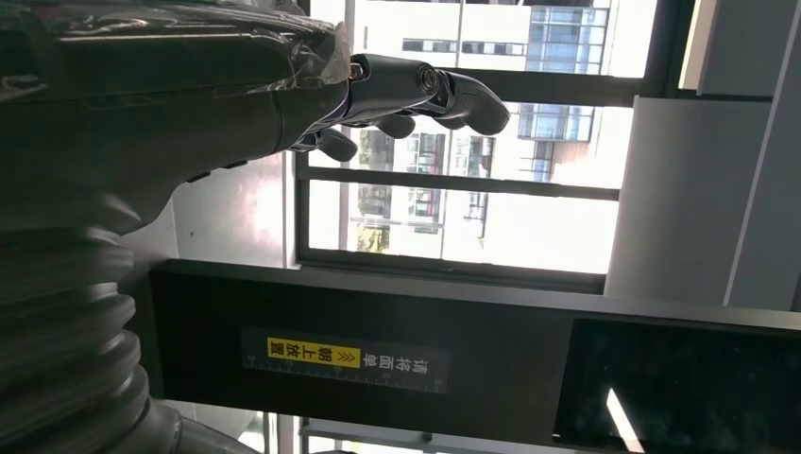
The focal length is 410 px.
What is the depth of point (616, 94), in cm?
170.4
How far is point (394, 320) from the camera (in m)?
0.33
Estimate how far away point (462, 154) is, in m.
1.88
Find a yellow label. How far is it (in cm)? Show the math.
Position in the image: (296, 350)
Edges: (267, 347), (359, 358)
Size in the image = √((359 - 267)² + (358 - 347)²) = 93 px
True size ≈ 8.2 cm
Depth = focal length · true size / size in the image = 410 · 8.2 / 93 = 36.2 cm
